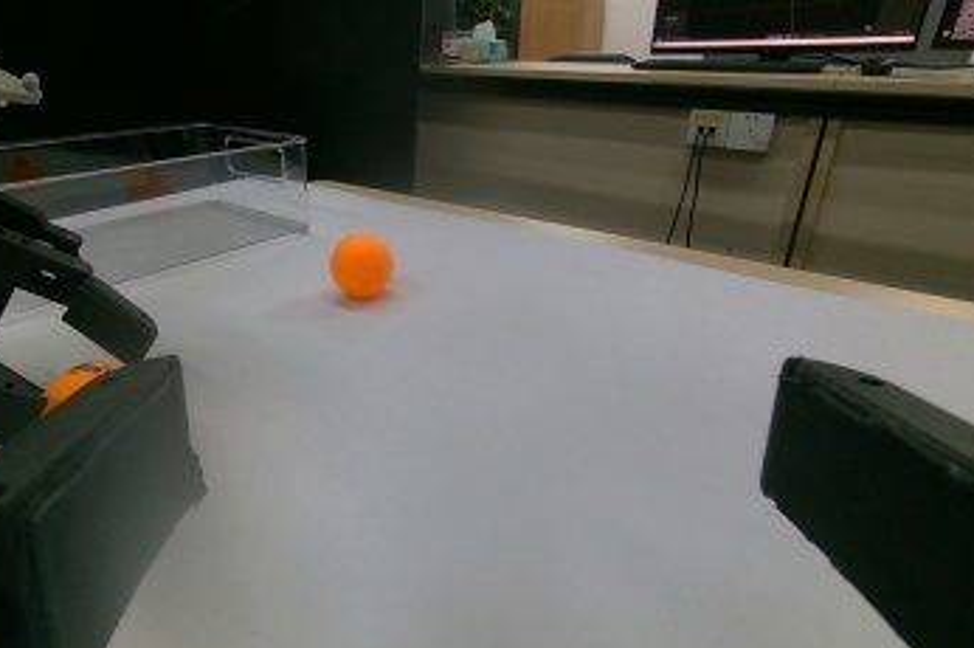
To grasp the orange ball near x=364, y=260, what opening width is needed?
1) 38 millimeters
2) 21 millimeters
1) 38 millimeters
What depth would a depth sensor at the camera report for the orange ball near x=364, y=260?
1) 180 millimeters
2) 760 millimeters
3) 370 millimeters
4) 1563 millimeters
3) 370 millimeters
